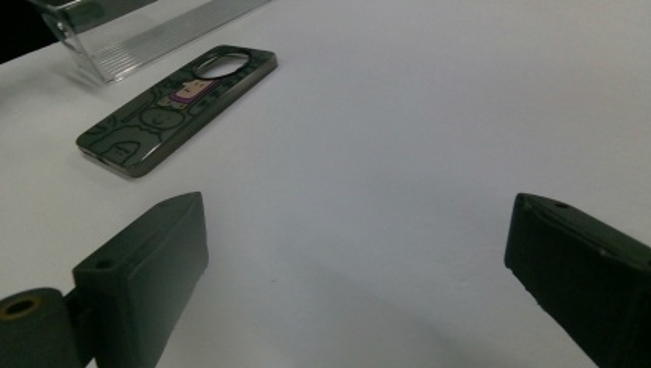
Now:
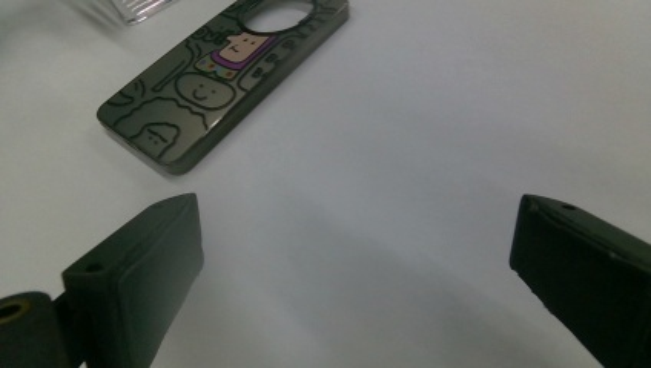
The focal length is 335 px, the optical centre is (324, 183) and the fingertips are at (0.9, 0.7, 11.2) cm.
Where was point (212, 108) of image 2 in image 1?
[166, 128]
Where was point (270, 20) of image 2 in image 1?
[216, 70]
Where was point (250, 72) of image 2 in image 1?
[197, 103]
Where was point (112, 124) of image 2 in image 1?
[88, 146]
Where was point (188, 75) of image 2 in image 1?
[150, 110]
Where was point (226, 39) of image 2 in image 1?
[182, 84]
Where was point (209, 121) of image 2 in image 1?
[163, 137]
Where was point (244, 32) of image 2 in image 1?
[196, 79]
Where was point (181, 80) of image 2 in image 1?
[145, 113]
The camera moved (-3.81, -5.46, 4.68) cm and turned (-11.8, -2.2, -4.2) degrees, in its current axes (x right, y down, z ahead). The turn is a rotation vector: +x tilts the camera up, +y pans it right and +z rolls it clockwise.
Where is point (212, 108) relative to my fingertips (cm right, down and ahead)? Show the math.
Match in image 1: (166, 128)
Lens distortion: small
Corrected for the turn = (166, 128) rotated by (11.8, 2.2, 4.2) degrees = (180, 43)
Shift in y = 43 - 108 = -65 px
Pixels from centre = 43 - 183 = -140 px
Depth = (focal length · move down - pixels from centre · move ahead) / shift = (335 · (-5.46) - (-140) · 4.68) / (-65) = (-1829.1 - (-655.2)) / (-65) = -1173.9 / (-65) = 18.1 cm
Right of the camera = (x - centre x) · depth / focal length = (212 - 324) · 18.1 / 335 = -6.1 cm
Down from the camera = (y - centre y) · depth / focal length = (108 - 183) · 18.1 / 335 = -4.1 cm
Offset = (right, down, depth) - fingertips = (-6.1, -4.1, 18.1) - (0.9, 0.7, 11.2) = (-7.0, -4.8, 6.9) cm
If I closed now, would that point be between the fingertips? no
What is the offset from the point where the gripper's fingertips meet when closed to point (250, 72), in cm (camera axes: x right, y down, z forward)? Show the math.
Match in image 1: (197, 103)
Lens distortion: small
Corrected for the turn = (197, 103) rotated by (11.8, 2.2, 4.2) degrees = (212, 17)
Shift in y = 17 - 72 = -55 px
Pixels from centre = 17 - 183 = -166 px
Depth = (focal length · move down - pixels from centre · move ahead) / shift = (335 · (-5.46) - (-166) · 4.68) / (-55) = (-1829.1 - (-776.88)) / (-55) = -1052.22 / (-55) = 19.1 cm
Right of the camera = (x - centre x) · depth / focal length = (250 - 324) · 19.1 / 335 = -4.2 cm
Down from the camera = (y - centre y) · depth / focal length = (72 - 183) · 19.1 / 335 = -6.3 cm
Offset = (right, down, depth) - fingertips = (-4.2, -6.3, 19.1) - (0.9, 0.7, 11.2) = (-5.1, -7.0, 7.9) cm
If I closed now, would that point be between the fingertips? no
